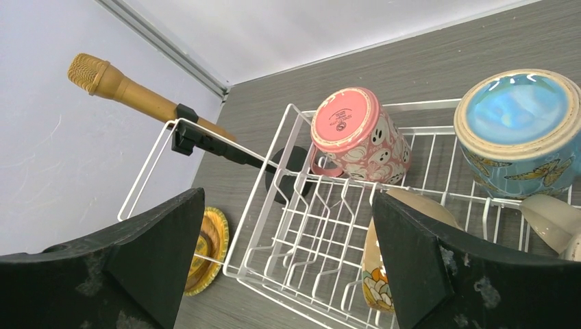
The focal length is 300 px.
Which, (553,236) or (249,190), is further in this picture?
(249,190)

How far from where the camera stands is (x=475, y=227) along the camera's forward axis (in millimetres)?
328

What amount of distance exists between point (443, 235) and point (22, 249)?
2.457 ft

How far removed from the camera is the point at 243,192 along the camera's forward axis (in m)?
0.625

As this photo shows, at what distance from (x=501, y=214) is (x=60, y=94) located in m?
0.790

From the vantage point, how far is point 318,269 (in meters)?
0.443

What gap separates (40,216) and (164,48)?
47.3cm

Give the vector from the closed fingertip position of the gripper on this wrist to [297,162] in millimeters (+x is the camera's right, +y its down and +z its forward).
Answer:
(13, -22, 397)

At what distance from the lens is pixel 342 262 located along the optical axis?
0.422 m

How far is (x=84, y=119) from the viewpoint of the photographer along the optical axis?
0.640 meters

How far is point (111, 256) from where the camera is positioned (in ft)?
0.248

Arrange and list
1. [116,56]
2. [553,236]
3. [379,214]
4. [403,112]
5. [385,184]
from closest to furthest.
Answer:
[379,214]
[553,236]
[385,184]
[403,112]
[116,56]

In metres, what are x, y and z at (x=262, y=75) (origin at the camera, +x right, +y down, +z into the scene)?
(-0.083, -0.245, 0.813)

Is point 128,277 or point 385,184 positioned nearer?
point 128,277

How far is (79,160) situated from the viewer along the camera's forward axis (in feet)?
2.076

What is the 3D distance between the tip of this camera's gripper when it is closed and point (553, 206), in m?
0.205

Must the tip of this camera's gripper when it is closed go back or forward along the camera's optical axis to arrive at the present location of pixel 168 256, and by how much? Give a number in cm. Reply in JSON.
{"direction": "back", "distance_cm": 4.0}

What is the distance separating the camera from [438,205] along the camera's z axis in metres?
0.257

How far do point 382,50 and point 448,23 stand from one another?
4.56 inches

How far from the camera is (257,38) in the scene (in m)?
0.689

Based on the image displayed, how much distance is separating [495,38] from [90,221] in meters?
0.841

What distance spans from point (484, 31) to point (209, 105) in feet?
2.293

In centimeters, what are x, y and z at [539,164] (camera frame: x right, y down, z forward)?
(18.8, 0.0, 22.2)

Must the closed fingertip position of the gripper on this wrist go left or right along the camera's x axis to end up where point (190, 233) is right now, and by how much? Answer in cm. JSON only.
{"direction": "left", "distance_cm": 4.2}

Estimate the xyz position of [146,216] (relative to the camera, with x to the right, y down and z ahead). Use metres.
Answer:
(-0.052, 0.018, 0.106)

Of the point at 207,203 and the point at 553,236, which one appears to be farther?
the point at 207,203

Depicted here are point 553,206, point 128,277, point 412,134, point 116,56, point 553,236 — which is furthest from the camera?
point 116,56
